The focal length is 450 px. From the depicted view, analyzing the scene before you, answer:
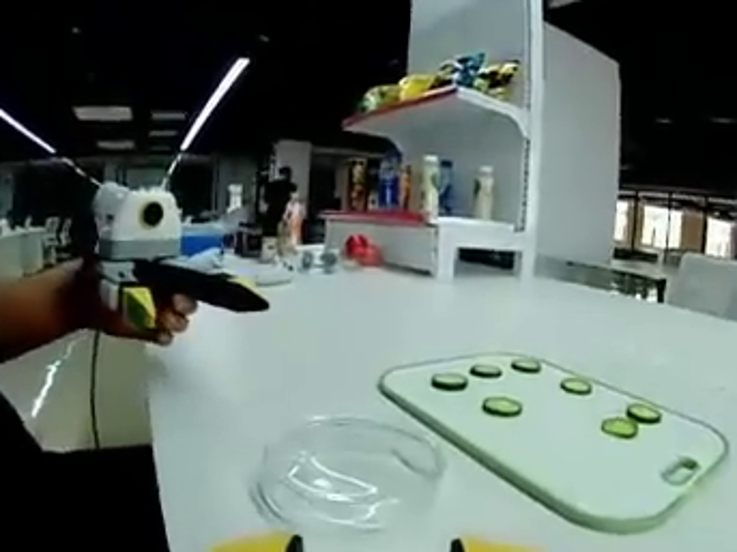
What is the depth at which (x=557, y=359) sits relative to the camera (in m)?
0.502

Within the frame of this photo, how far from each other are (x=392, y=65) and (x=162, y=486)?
16.743 feet

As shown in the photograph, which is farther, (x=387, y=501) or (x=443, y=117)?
(x=443, y=117)

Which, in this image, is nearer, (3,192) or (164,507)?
(164,507)

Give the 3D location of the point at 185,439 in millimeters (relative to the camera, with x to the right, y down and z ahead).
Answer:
(-129, 112, 285)

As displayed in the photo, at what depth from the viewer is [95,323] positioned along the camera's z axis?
403 mm

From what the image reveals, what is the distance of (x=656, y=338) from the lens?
0.631m

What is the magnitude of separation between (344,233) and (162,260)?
118.3 centimetres

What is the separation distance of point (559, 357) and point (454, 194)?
1.101m

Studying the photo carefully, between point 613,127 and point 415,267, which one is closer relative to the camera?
point 415,267

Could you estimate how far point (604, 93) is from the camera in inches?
124.04

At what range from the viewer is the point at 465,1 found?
1.518 meters

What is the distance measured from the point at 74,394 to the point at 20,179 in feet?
16.563

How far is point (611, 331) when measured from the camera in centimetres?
66.4

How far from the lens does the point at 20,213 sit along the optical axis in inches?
202.27

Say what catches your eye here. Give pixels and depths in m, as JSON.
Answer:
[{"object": "board", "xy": [555, 432], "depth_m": 0.304}]

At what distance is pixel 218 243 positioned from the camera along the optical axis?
143.5cm

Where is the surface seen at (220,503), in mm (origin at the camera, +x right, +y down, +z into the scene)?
(-83, 123, 216)
